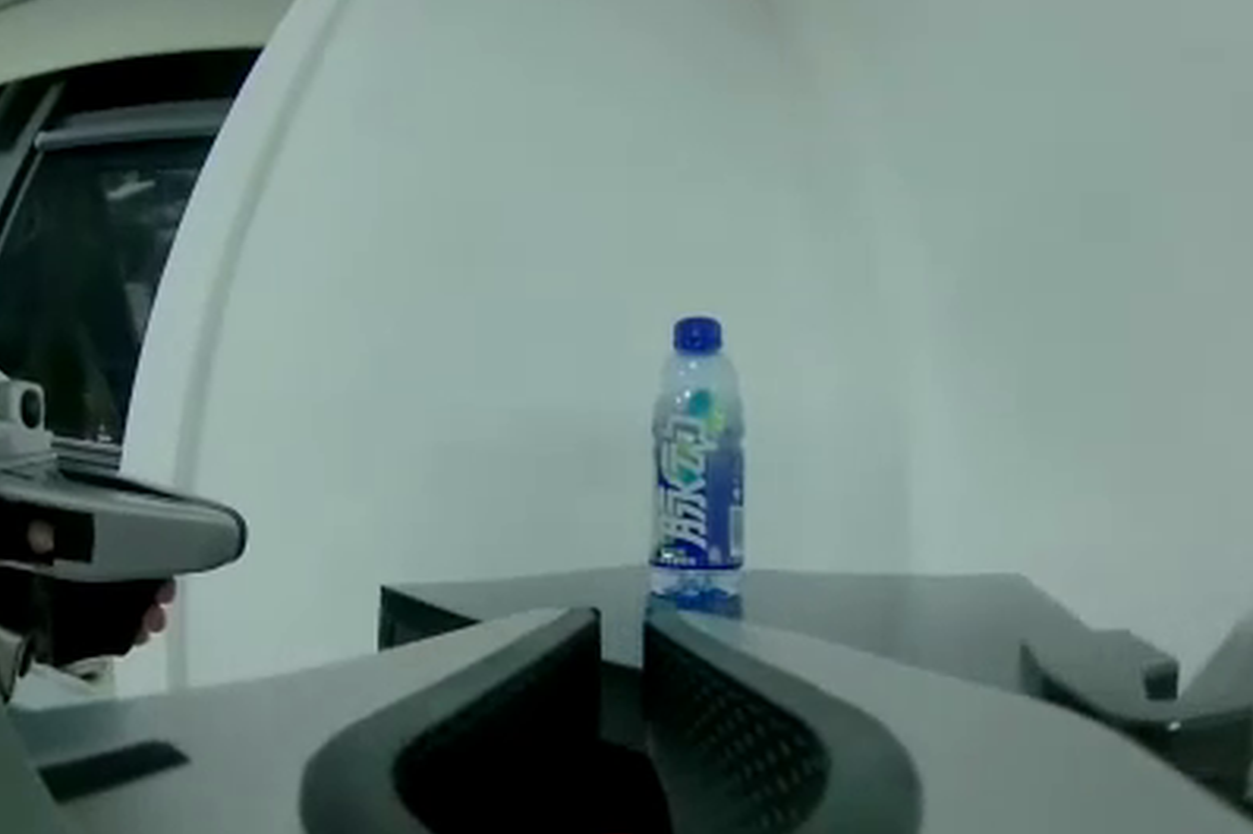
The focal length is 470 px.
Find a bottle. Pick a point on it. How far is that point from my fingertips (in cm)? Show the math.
Where the fingertips would meet: pixel (595, 609), depth: about 10.7 cm
Bottle: pixel (700, 413), depth: about 33.7 cm
Forward = object depth - fingertip depth = 33.7 - 10.7 = 23.0 cm
Right of the fingertips: about 6.1 cm
Down from the fingertips: about -3.3 cm
Distance = sqrt(forward^2 + right^2 + down^2) = sqrt(23.0^2 + 6.1^2 + (-3.3)^2) = 24.0 cm
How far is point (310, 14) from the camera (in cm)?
64.2
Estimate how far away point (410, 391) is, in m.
0.569
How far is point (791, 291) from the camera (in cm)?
74.2
